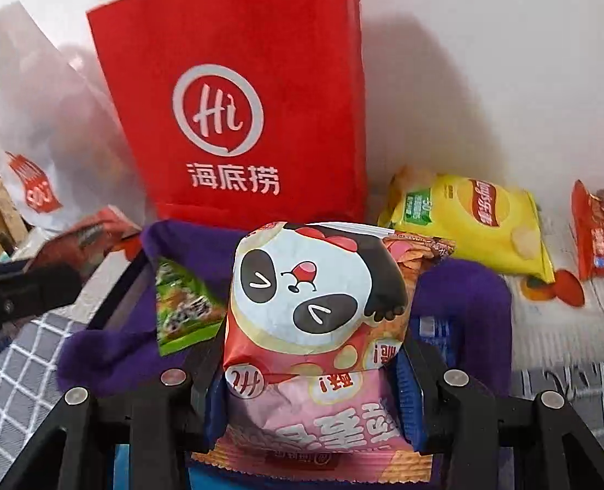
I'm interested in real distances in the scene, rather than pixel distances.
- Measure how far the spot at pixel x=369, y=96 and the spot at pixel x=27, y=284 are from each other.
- Somewhere around 349 millimeters.
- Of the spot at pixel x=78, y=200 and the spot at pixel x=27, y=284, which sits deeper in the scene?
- The spot at pixel x=78, y=200 is the farther one.
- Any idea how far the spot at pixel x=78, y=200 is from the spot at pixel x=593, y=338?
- Estimated: 559 millimeters.
